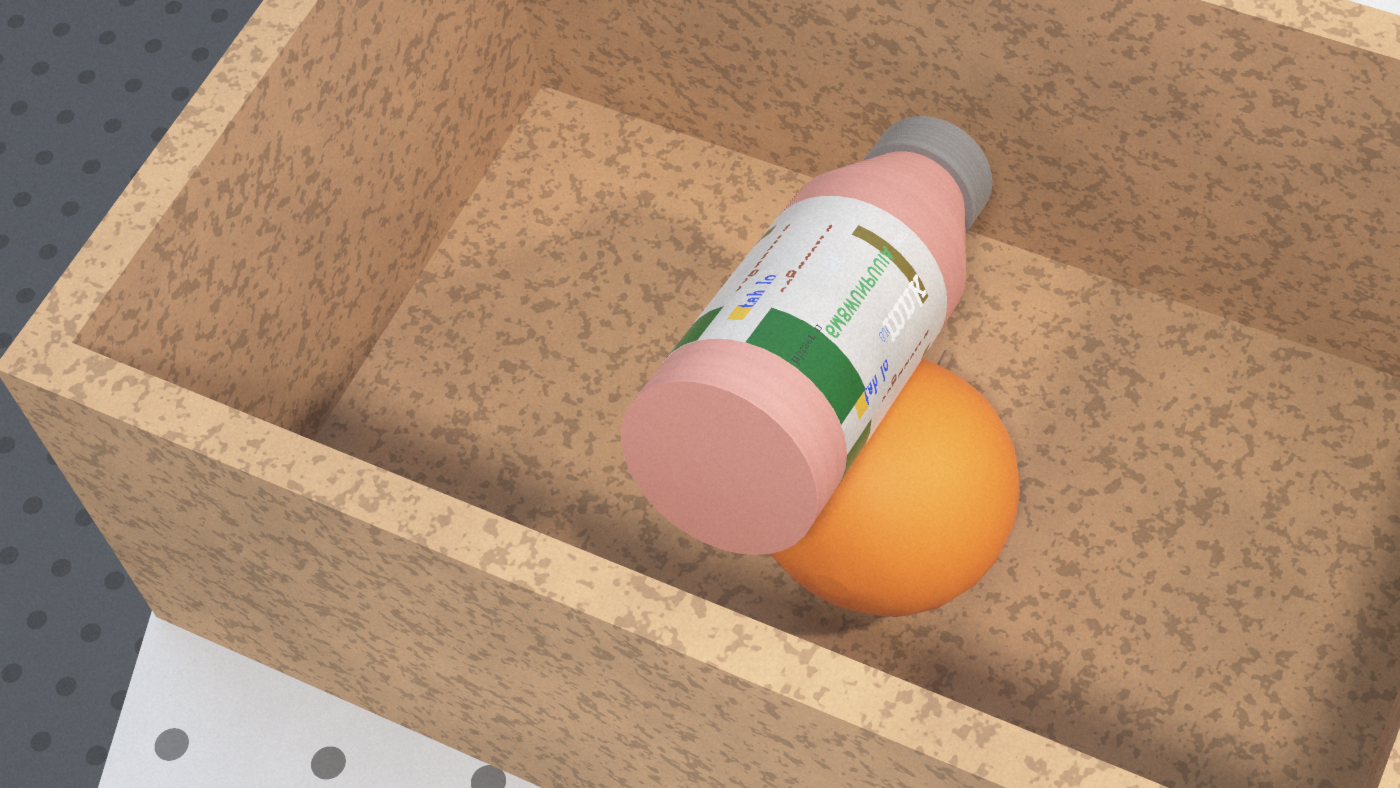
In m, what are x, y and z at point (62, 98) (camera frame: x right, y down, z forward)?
(-0.517, -0.240, 1.875)

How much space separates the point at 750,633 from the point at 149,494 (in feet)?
0.49

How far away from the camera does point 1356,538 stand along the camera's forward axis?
56.8cm

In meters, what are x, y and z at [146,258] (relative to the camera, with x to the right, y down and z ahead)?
(-0.120, -0.029, 0.503)

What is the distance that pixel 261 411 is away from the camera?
57.6 centimetres

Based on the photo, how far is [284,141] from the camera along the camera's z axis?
0.54 meters

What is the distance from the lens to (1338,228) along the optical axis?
21.75 inches

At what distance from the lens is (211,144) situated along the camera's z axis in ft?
1.68

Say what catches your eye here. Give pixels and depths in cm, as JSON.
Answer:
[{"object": "bottle", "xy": [809, 342], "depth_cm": 47.5}]

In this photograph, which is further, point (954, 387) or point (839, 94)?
point (839, 94)

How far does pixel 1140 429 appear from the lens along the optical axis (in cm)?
58.9

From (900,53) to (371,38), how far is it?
130 millimetres

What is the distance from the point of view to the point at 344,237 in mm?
584

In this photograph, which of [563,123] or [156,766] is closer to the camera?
[156,766]

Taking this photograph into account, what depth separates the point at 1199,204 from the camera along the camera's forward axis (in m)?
0.57

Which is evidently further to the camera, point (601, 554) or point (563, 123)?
point (563, 123)

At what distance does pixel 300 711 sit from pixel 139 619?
3.586 ft

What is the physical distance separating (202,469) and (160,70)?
4.824 feet
